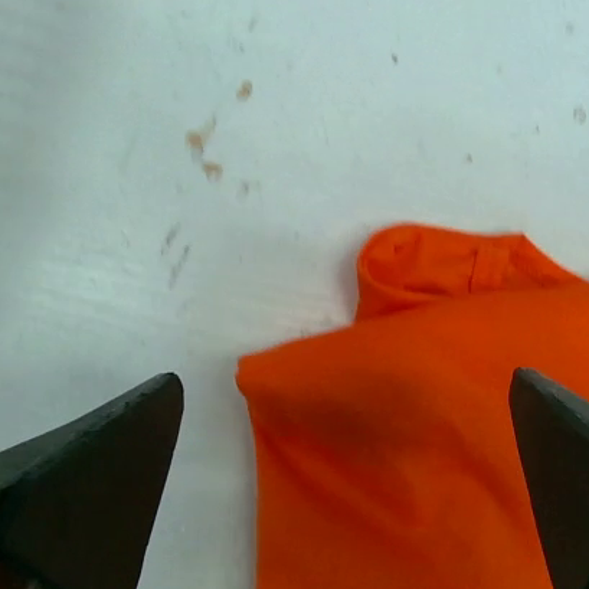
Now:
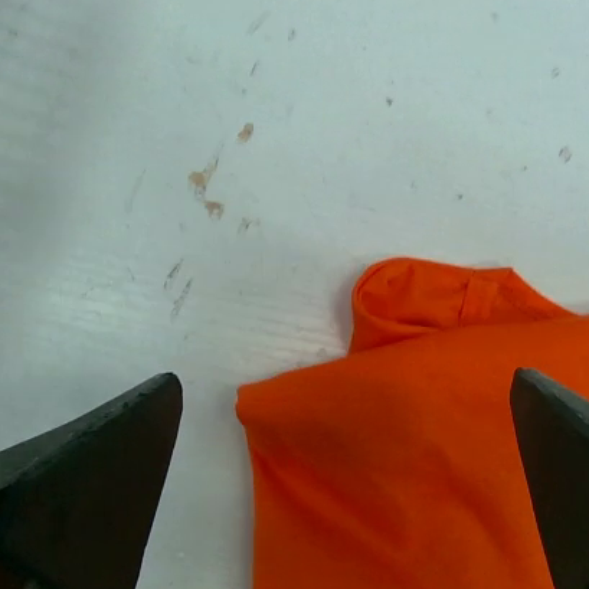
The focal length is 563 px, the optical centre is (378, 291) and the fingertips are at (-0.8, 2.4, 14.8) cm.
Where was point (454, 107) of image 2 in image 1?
[463, 64]
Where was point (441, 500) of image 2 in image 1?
[450, 473]
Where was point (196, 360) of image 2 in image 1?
[195, 328]
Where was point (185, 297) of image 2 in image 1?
[182, 263]
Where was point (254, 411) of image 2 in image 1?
[255, 382]
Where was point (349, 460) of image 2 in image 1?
[354, 432]
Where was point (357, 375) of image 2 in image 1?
[363, 345]
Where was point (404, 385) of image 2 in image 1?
[412, 354]
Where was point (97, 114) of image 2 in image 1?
[87, 71]
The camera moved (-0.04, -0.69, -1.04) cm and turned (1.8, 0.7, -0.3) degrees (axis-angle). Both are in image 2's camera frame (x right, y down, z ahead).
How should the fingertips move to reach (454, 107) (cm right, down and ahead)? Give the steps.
In image 1: (463, 64)
Lens distortion: small
Without the rotation = (463, 64) rotated by (-1.8, -0.7, 0.3) degrees = (456, 85)
Shift in y = 85 − 107 = -22 px
Pixels from centre = 85 − 291 = -206 px
Depth = (focal length × move down − pixels from centre × move ahead) / shift = (563 × (-0.69) − (-206) × (-1.04)) / (-22) = (-388.47 − 214.24) / (-22) = -602.71 / (-22) = 27.4 cm
Right of the camera = (x − centre x) × depth / focal length = (454 − 378) × 27.4 / 563 = 3.7 cm
Down from the camera = (y − centre y) × depth / focal length = (107 − 291) × 27.4 / 563 = -9.0 cm
From the fingertips = (right, down, depth) − fingertips = (3.7, -9.0, 27.4) − (-0.8, 2.4, 14.8) = (4.5, -11.4, 12.6) cm
Between the fingers? no
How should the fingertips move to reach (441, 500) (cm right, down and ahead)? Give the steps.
In image 1: (450, 473)
Lens distortion: small
Without the rotation = (450, 473) rotated by (-1.8, -0.7, 0.3) degrees = (443, 493)
Shift in y = 493 − 500 = -7 px, too small to triangulate
Depth by eye ≈ 22.4 cm
Right of the camera = (x − centre x) × depth / focal length = (441 − 378) × 22.4 / 563 = 2.5 cm
Down from the camera = (y − centre y) × depth / focal length = (500 − 291) × 22.4 / 563 = 8.3 cm
From the fingertips = (right, down, depth) − fingertips = (2.5, 8.3, 22.4) − (-0.8, 2.4, 14.8) = (3.3, 5.9, 7.6) cm
Between the fingers? no
